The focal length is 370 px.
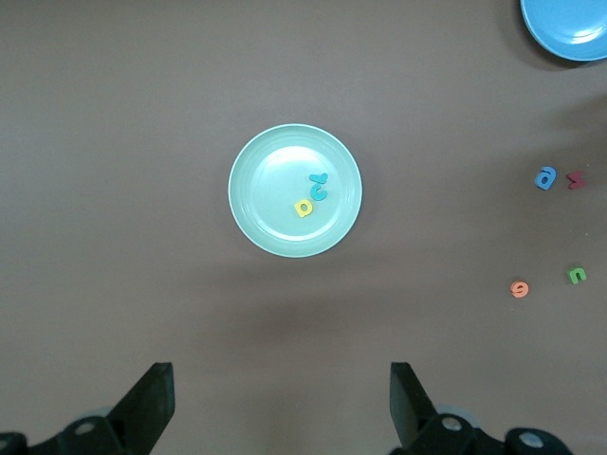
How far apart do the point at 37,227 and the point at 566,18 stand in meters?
0.858

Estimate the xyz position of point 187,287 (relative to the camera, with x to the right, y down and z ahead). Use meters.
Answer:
(-0.191, 0.090, 0.589)

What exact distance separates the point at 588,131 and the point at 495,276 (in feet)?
0.858

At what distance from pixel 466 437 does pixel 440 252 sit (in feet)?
1.690

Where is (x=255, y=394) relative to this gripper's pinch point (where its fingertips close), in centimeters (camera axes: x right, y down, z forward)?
(-7.5, 21.3, 45.2)

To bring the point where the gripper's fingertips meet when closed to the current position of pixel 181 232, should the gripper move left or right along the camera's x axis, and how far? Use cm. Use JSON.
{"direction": "left", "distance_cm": 18.5}

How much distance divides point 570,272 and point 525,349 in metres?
0.145

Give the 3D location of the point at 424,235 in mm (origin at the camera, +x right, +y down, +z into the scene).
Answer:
(186, 6, 580)

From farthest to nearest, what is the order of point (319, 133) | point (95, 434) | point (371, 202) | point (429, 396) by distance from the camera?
1. point (429, 396)
2. point (371, 202)
3. point (319, 133)
4. point (95, 434)

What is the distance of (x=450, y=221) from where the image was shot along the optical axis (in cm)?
57.7

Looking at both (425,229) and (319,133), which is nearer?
(319,133)

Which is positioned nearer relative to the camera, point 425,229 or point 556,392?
point 425,229

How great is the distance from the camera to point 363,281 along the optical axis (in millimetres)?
589

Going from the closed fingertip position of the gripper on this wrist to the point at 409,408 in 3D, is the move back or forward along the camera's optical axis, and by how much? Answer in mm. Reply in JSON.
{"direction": "back", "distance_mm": 43}

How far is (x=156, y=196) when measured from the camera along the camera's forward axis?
0.568 metres

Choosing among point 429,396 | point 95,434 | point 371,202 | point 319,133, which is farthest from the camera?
point 429,396

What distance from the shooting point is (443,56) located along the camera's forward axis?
541mm

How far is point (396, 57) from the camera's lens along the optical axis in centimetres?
54.1

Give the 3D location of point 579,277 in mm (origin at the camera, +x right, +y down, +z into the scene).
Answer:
(441, 74, 589)

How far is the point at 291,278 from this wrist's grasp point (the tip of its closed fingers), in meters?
0.424

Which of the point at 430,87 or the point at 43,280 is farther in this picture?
the point at 43,280

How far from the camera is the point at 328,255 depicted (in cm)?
58.3

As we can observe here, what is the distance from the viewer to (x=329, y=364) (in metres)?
0.609

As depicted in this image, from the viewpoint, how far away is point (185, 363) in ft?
1.994

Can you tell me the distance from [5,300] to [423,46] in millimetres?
765

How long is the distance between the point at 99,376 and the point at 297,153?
495 mm

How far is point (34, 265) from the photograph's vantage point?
1.909 ft
